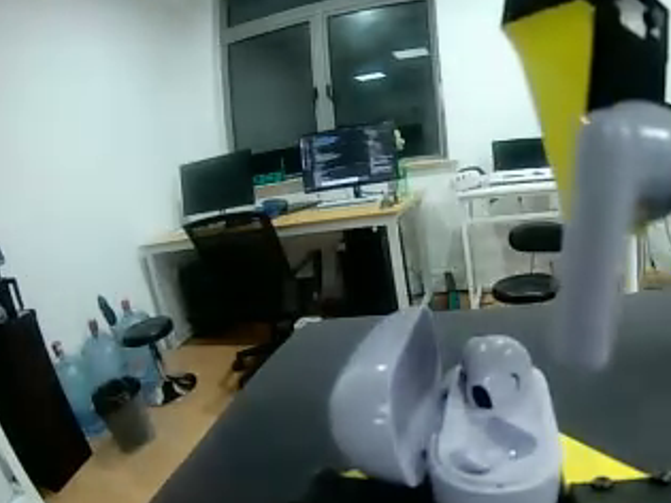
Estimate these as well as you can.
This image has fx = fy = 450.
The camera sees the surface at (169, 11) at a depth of 2813 millimeters.
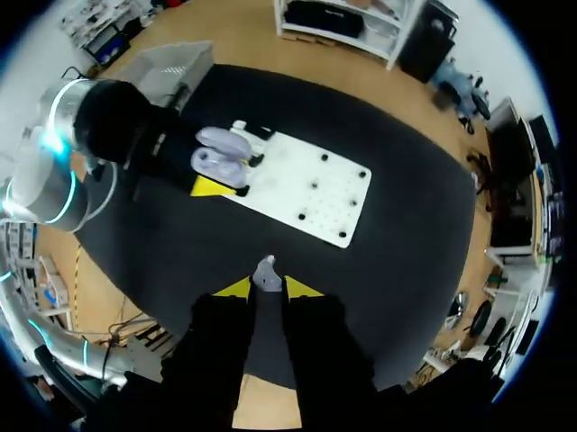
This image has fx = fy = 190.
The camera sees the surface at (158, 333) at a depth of 846 millimeters.
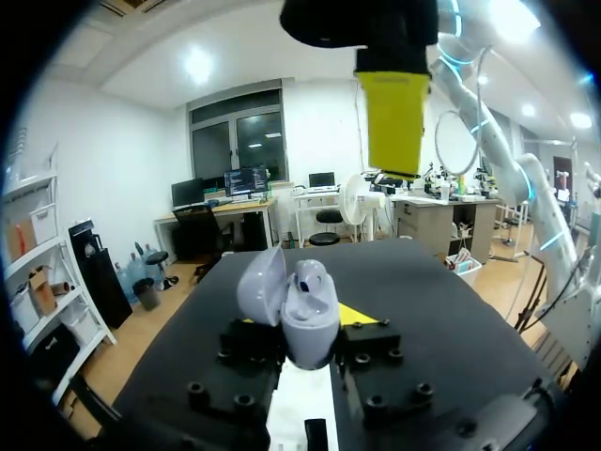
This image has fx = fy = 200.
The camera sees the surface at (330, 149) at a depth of 2628 millimeters.
